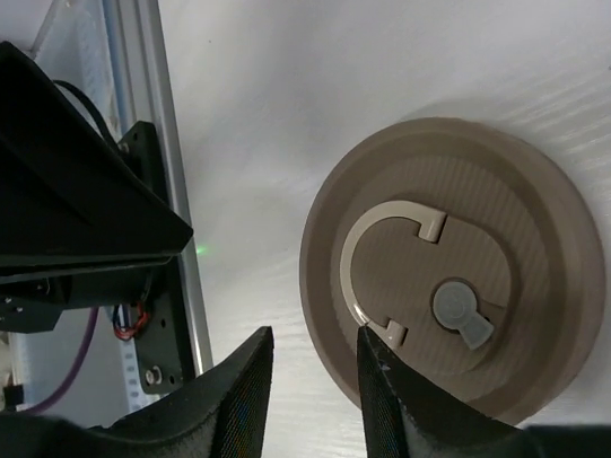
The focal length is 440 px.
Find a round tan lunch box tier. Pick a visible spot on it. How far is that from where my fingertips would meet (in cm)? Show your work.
Where the fingertips would meet: pixel (312, 334), depth ≈ 14.9 cm
Round tan lunch box tier: pixel (518, 239), depth ≈ 13.4 cm
Ahead = object depth − fingertip depth = 13.4 − 14.9 = -1.5 cm
Right of the fingertips ≈ 6.3 cm
Down from the fingertips ≈ -3.1 cm
Straight-line distance = √(ahead² + right² + down²) = √((-1.5)² + 6.3² + (-3.1)²) = 7.2 cm
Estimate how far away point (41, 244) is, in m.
0.133
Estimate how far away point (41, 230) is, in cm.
13.4
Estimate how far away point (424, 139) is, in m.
0.152
